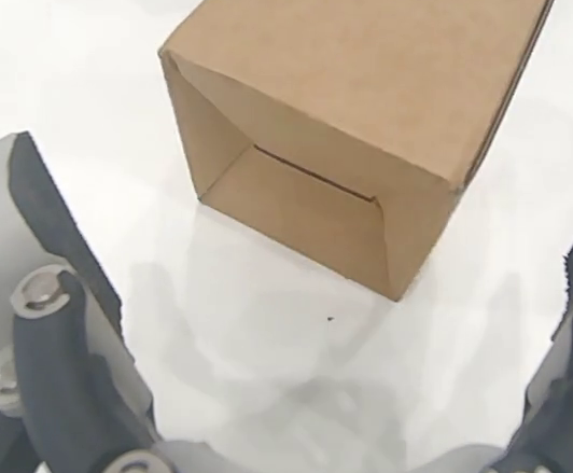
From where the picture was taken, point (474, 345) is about 17.2 cm away.
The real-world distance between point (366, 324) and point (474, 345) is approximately 3.6 cm.
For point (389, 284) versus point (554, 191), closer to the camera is point (389, 284).
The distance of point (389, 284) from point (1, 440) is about 11.5 cm.
